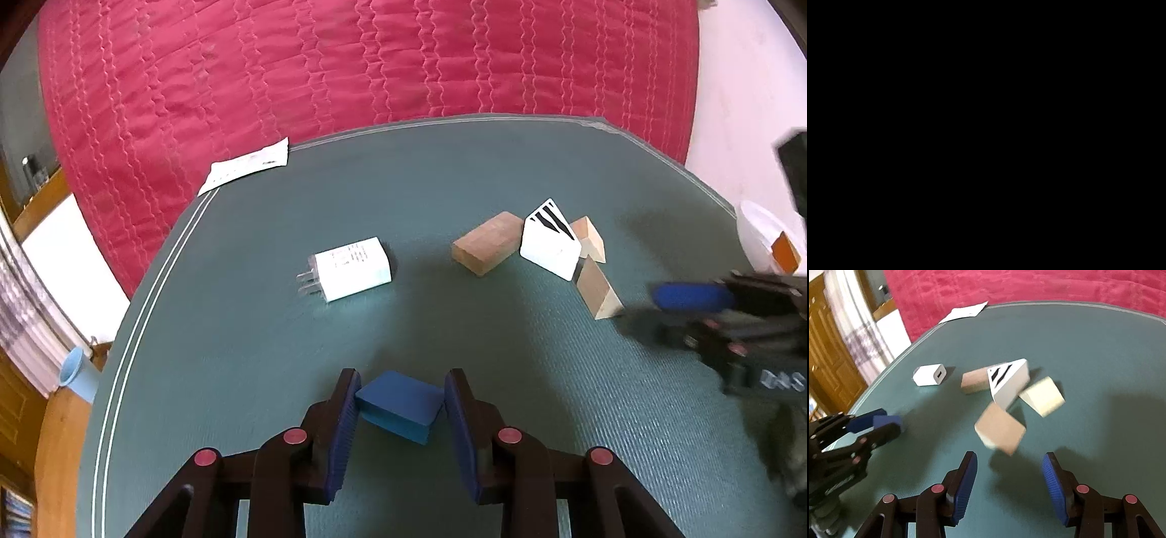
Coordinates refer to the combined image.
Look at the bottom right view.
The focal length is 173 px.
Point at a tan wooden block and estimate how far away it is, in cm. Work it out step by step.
Pixel: (1000, 428)
Edge pixels: (980, 416), (1018, 446)
Size in pixels = sqrt((1018 - 980)^2 + (446 - 416)^2) = 48 px
Actual size: about 4.1 cm
Distance = focal length * actual size / size in pixels = 173 * 4.1 / 48 = 14.8 cm
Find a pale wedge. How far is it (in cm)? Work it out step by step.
Pixel: (1043, 396)
Edge pixels: (1033, 384), (1052, 412)
Size in pixels = sqrt((1052 - 1033)^2 + (412 - 384)^2) = 34 px
Actual size: about 3.2 cm
Distance = focal length * actual size / size in pixels = 173 * 3.2 / 34 = 16.3 cm
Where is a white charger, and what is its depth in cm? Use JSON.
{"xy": [931, 375], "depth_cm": 22.0}
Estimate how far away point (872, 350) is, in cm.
140.7
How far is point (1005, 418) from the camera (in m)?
0.148
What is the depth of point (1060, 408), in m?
0.162
